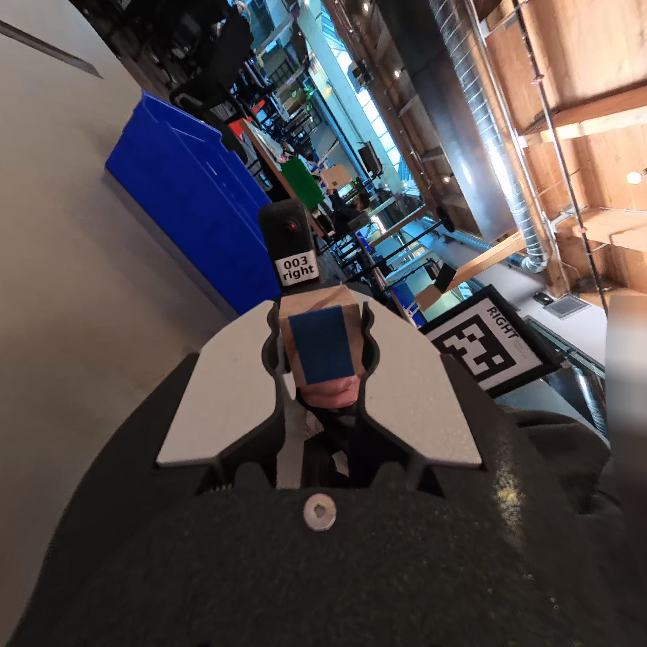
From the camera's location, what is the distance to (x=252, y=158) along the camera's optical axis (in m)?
3.78

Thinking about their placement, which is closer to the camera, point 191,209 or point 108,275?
point 108,275

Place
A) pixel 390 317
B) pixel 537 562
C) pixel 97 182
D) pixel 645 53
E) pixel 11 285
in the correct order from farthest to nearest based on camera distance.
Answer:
pixel 645 53, pixel 97 182, pixel 11 285, pixel 390 317, pixel 537 562

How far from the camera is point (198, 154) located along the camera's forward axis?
475 millimetres

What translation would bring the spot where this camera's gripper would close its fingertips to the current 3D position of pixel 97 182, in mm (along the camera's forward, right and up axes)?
(167, -257, 152)

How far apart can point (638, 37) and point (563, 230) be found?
1.92 m

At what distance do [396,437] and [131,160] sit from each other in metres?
0.42

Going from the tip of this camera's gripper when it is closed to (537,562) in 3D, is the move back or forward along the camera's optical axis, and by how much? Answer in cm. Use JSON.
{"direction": "back", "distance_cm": 9.7}

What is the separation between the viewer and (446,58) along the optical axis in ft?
10.07

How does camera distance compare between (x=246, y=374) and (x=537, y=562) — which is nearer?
(x=537, y=562)

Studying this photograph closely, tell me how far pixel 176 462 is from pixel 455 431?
0.217 ft

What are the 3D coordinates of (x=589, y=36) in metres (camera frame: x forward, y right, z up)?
(2.398, 2.353, 2.532)

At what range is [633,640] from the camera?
22.0 centimetres

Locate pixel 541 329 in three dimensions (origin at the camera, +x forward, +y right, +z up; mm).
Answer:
(4014, 3216, -82)

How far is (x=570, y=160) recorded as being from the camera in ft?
10.60

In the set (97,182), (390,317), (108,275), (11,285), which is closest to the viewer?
(390,317)

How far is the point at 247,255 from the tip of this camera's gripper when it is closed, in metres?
0.25

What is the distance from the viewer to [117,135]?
0.39 m

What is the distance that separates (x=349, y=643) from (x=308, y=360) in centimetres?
10.2

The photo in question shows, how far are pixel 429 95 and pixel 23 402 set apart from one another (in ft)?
15.31

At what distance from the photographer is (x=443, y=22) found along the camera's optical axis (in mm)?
2719

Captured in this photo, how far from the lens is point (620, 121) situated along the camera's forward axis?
2222 mm

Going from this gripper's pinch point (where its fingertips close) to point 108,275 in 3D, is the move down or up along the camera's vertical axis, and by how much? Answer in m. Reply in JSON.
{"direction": "up", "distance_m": 0.035}

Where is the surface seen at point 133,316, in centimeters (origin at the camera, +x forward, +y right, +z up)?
(25.5, -17.8, 0.6)

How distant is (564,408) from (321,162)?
15.352 feet

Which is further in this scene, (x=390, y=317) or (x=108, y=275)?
(x=108, y=275)

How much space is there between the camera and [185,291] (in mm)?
335
